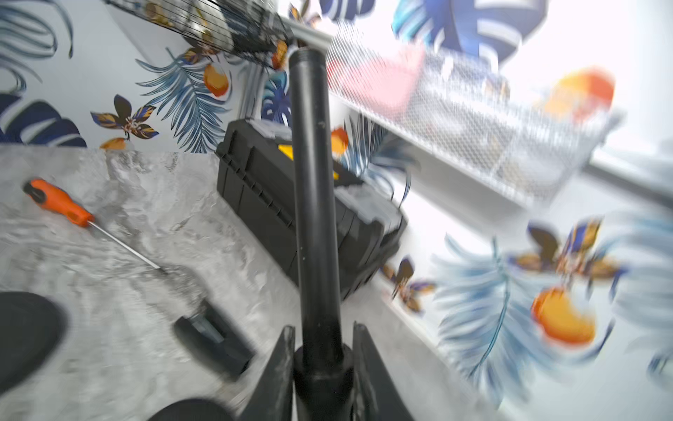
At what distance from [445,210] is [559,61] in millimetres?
252

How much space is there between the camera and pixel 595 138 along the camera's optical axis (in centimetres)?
26.3

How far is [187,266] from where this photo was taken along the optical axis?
1.305 ft

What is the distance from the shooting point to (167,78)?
0.63 meters

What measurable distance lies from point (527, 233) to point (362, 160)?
0.33 m

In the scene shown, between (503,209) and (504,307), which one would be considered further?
(504,307)

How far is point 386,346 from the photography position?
431 mm

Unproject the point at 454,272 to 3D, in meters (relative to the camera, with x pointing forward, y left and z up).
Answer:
(0.457, -0.250, -0.121)

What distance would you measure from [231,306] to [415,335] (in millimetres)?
368

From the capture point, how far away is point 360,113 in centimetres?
55.2

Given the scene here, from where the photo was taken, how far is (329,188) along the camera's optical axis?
8.0 cm

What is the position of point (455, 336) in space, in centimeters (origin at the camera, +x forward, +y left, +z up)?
(48.5, -26.6, -25.1)

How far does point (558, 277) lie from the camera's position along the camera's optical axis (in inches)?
15.10

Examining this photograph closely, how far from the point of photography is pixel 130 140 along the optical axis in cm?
64.5

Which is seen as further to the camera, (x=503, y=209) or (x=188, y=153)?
(x=188, y=153)

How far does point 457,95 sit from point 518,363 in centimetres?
45.8
